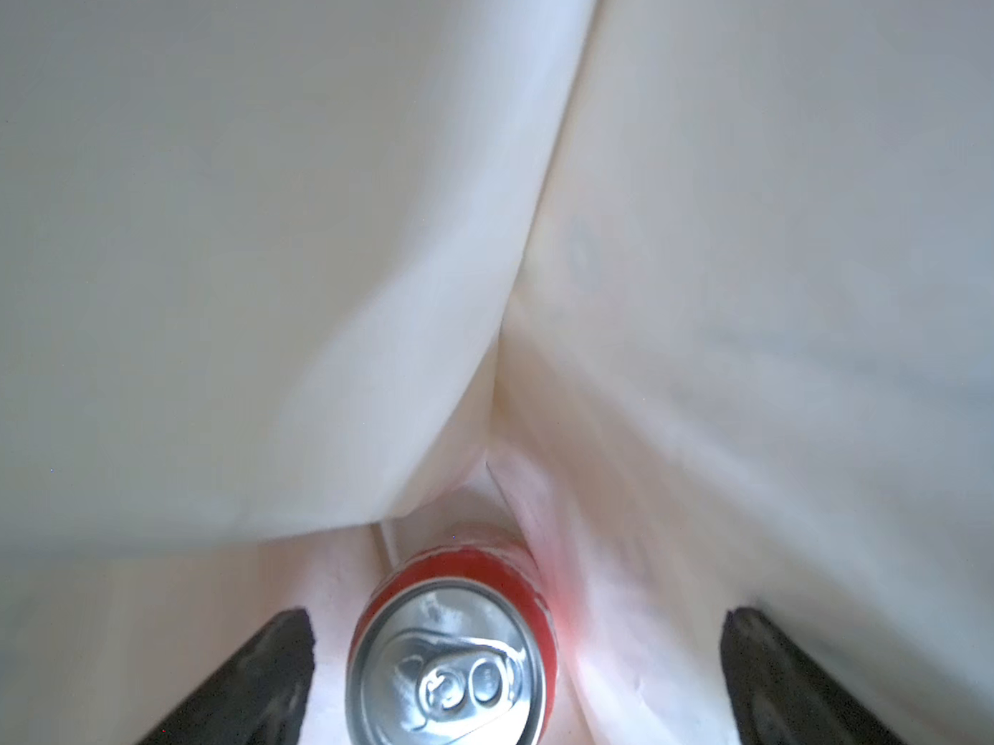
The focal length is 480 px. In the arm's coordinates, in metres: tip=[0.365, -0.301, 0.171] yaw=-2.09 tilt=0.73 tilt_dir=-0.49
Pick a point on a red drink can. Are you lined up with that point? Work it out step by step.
Red drink can: pixel (451, 678)
Going straight down, the gripper lands at: (519, 601)
Error right in the picture ≈ -0.019 m
Error up in the picture ≈ -0.019 m
Picture right, in the arm's axes = (cos(yaw), sin(yaw)) = (cos(-2.09), sin(-2.09)) = (-0.496, -0.868)
Picture up, in the arm's axes = (-sin(yaw), cos(yaw)) = (0.868, -0.496)
Move = error right · picture right + error up · picture up = -0.019 · (-0.496, -0.868) + (-0.019) · (0.868, -0.496) = (-0.007, 0.026) m
Goal = tip + move = (0.365, -0.301) + (-0.007, 0.026) = (0.358, -0.275) m
Distance to move = √((-0.007)² + 0.026²) = 0.027 m
Lined up (within 0.02 m)? 0.027 ≥ 0.02, so no
